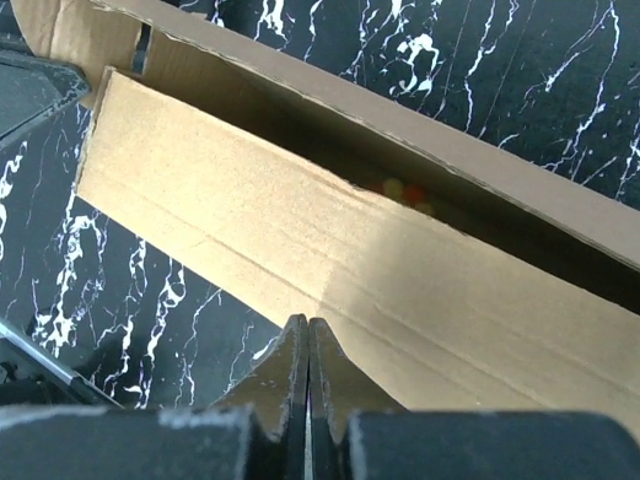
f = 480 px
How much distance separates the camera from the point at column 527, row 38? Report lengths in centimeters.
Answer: 31.4
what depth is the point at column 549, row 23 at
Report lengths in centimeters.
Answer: 30.8
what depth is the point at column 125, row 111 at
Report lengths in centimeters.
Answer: 20.3
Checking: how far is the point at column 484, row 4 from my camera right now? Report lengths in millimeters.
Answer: 326
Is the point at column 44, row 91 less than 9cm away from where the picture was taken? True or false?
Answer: false
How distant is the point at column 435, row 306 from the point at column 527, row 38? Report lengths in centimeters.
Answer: 24.2
